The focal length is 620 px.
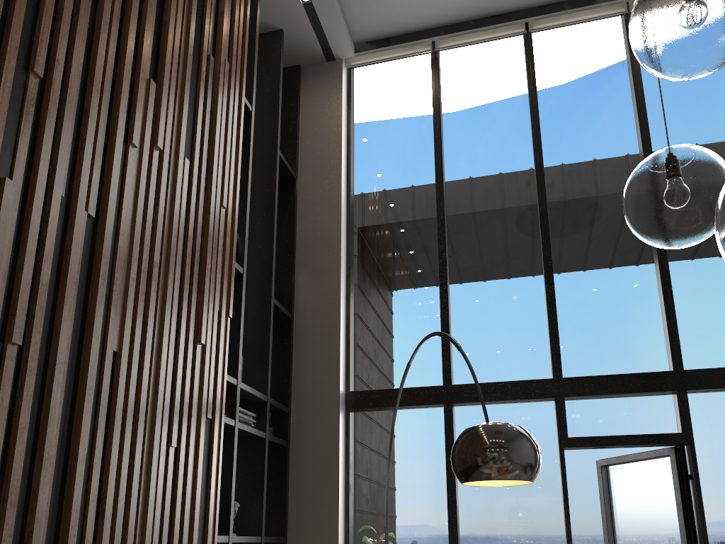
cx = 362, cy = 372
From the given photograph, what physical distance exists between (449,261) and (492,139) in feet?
4.02

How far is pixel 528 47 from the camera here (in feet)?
18.4

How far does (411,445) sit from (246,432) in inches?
56.1

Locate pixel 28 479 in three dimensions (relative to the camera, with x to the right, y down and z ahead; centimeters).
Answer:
(-118, 38, 219)

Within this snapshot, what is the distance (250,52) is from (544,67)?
2.66 meters

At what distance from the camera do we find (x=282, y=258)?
18.0 ft

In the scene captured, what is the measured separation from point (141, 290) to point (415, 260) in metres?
3.06

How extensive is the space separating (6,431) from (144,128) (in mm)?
1663

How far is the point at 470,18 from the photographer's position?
5721mm

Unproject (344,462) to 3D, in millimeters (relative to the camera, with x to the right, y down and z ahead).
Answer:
(-147, 731, 5039)

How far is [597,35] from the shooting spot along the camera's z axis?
5587 mm

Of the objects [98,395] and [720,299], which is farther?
[720,299]

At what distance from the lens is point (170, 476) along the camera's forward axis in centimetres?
305

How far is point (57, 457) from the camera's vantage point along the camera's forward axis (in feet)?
7.66

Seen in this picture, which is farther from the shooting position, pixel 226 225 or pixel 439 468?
pixel 439 468

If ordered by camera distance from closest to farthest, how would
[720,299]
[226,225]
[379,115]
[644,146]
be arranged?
[226,225] < [720,299] < [644,146] < [379,115]

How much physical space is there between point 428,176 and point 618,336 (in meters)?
2.21

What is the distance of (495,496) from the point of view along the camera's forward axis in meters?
4.79

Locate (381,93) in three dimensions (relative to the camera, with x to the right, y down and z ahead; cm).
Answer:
(19, -271, 603)

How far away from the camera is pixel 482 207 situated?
5.44m

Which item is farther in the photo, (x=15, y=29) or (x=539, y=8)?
(x=539, y=8)

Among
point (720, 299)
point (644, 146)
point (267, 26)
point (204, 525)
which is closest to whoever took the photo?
point (204, 525)

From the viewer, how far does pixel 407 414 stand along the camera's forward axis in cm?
514
